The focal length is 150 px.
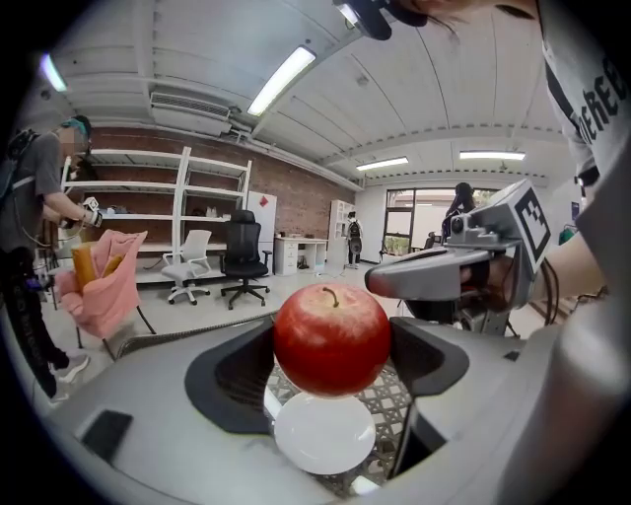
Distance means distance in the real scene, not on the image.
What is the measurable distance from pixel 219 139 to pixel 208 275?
2091 millimetres

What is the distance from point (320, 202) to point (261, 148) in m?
1.859

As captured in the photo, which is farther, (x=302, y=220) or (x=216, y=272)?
(x=302, y=220)

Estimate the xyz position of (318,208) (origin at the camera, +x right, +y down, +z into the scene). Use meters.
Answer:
(-0.100, -0.991, 3.587)

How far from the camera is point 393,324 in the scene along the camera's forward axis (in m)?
0.089

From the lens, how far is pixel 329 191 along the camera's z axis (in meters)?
3.768

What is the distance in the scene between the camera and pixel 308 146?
2.644 m

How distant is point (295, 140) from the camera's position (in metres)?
2.442

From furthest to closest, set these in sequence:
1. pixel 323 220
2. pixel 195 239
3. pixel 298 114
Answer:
pixel 323 220 → pixel 298 114 → pixel 195 239

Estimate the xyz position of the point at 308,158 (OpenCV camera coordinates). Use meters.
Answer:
(-0.355, -2.150, 3.187)

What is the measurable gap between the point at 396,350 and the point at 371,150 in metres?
2.988

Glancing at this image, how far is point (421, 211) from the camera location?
137.18 inches

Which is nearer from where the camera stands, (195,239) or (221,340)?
(221,340)

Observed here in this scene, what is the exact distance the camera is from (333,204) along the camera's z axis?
3790 mm

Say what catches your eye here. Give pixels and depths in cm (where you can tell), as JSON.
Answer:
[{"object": "red apple", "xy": [332, 337], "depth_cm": 7.9}, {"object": "white plate", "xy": [324, 435]}]

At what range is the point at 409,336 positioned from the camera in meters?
0.080

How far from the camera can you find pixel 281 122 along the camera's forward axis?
6.183ft

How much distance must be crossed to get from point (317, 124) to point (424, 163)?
2343 millimetres
